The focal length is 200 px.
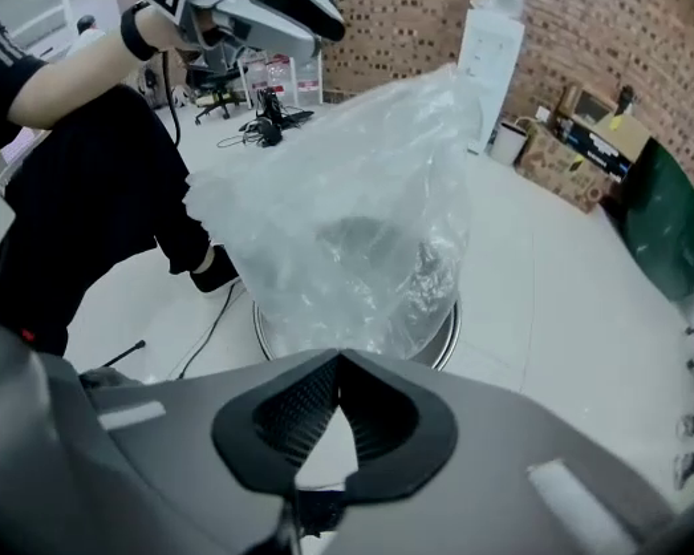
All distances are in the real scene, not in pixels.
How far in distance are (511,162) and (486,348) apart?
1252 mm

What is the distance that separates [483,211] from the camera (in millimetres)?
730

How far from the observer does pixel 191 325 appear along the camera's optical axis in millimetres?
481

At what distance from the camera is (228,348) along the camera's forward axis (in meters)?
0.46

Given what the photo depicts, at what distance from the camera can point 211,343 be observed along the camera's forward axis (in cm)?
46.3

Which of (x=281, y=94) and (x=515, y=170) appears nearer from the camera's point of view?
(x=515, y=170)

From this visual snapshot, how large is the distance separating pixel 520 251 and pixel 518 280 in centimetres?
15.0

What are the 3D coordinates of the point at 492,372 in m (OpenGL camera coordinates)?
(0.375, -0.255, -0.438)

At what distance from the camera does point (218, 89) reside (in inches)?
50.14

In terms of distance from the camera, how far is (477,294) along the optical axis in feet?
1.80

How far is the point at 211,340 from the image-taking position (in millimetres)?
466

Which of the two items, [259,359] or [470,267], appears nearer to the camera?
[259,359]

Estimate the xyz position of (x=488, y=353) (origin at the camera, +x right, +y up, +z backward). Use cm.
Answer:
(37.5, -21.1, -46.3)

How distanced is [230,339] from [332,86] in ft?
7.21

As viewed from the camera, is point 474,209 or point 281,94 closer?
point 474,209

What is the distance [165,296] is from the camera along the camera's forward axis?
1.703 feet

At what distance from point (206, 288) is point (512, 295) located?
91.7cm
